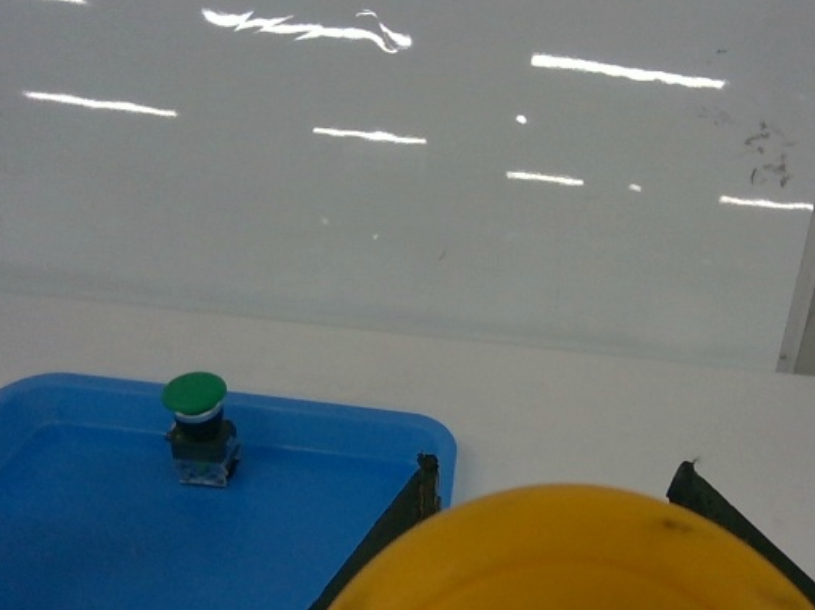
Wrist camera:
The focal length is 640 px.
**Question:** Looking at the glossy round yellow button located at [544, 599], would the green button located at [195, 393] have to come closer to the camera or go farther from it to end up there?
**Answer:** closer

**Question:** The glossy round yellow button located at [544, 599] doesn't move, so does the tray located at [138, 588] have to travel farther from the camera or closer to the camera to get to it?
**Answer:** closer

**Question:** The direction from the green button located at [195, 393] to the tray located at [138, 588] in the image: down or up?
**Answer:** down

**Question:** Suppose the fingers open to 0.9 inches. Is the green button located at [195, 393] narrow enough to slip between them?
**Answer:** no

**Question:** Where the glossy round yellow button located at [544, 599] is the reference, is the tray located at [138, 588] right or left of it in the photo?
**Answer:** left

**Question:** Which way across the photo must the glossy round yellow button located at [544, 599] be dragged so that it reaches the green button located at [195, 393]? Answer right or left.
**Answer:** left

